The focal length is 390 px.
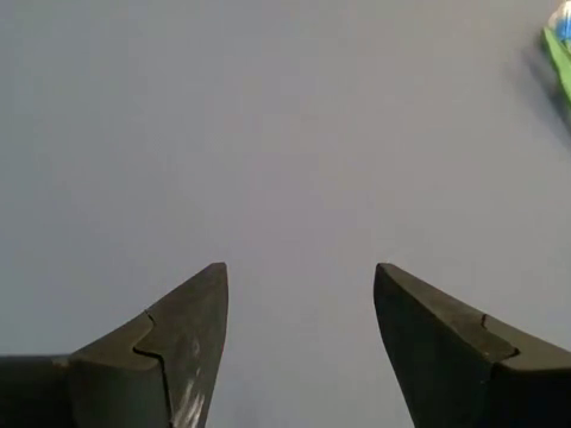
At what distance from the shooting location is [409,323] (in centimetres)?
8.5

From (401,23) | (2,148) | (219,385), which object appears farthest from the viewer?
(401,23)

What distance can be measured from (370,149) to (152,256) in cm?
17.9

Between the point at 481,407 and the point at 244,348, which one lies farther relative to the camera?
the point at 244,348

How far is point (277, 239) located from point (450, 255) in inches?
4.57

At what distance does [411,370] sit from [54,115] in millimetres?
306

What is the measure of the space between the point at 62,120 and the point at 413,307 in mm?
296

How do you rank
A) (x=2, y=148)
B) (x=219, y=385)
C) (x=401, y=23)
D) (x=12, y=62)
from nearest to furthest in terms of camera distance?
1. (x=219, y=385)
2. (x=2, y=148)
3. (x=12, y=62)
4. (x=401, y=23)

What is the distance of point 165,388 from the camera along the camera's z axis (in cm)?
5.9

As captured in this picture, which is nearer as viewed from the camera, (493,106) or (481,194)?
(481,194)

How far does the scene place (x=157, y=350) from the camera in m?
0.060

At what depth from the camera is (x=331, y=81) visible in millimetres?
334

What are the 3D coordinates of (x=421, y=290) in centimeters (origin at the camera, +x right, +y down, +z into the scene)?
(3.0, 1.7, 8.7)

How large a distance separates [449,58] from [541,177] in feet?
0.458

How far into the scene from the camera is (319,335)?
226 millimetres

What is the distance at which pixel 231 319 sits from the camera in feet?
0.737

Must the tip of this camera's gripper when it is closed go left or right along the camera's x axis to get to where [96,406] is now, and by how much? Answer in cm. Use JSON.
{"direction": "left", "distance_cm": 2.6}

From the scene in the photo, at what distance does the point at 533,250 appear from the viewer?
0.272m

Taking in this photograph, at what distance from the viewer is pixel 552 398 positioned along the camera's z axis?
49 millimetres

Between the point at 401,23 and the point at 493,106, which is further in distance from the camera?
the point at 401,23

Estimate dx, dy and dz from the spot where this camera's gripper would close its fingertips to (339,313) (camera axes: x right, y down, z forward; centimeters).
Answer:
(2.7, 4.1, 12.4)

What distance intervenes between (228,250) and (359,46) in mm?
237

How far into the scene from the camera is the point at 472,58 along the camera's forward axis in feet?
1.212

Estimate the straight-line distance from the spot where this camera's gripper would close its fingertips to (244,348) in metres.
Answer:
0.126

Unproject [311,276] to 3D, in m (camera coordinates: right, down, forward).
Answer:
(0.016, 0.039, 0.243)

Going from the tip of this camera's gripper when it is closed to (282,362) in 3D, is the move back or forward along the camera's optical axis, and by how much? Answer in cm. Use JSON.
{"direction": "forward", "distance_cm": 10.7}

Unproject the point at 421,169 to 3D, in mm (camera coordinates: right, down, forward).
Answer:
(103, -34, 296)
